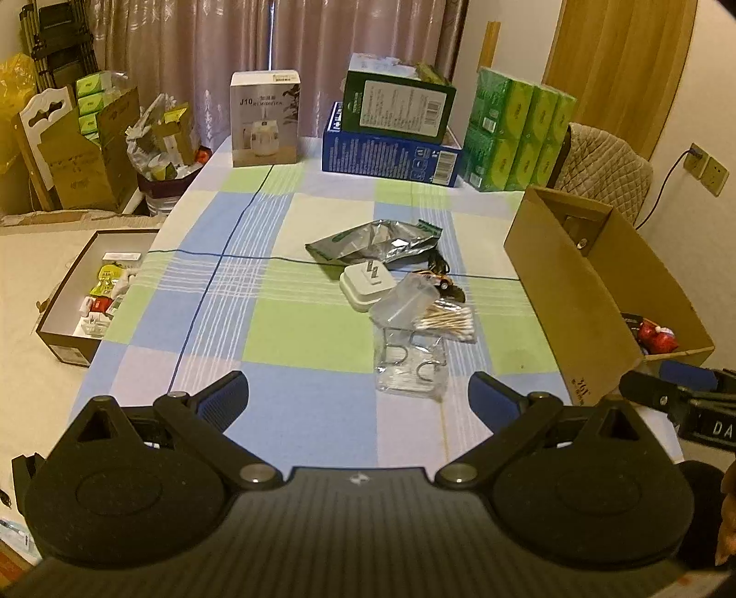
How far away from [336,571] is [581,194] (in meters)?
1.038

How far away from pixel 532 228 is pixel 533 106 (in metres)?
0.323

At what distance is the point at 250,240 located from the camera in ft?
1.631

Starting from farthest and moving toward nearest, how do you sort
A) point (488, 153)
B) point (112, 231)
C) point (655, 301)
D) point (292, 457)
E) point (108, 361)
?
point (112, 231) > point (488, 153) > point (655, 301) > point (108, 361) > point (292, 457)

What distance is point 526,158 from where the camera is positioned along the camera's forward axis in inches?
26.53

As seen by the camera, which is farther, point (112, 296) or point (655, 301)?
point (112, 296)

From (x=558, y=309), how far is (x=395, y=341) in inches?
8.98

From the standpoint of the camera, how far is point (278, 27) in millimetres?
1141

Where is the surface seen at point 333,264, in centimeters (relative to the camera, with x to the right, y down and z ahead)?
(-3.6, -4.0, 48.5)

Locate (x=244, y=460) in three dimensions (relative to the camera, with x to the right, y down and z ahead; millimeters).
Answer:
(-24, 35, 63)

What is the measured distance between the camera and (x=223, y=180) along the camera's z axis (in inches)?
23.85

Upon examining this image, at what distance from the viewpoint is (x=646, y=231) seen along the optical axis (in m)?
0.824

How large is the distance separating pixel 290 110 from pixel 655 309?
0.738 m

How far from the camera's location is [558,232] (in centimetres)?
40.3

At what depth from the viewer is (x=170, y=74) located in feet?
4.052

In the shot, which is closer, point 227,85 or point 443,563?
point 443,563

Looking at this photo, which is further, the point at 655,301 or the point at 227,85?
the point at 227,85

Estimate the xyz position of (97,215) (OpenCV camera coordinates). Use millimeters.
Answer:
(-907, -269, 916)

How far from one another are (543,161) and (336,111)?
1.632 ft

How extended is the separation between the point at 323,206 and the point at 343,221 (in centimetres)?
5.3

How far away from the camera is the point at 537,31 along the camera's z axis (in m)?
0.625

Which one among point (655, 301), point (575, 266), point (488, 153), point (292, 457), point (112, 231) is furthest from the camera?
point (112, 231)

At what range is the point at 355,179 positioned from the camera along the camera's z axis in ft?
2.161
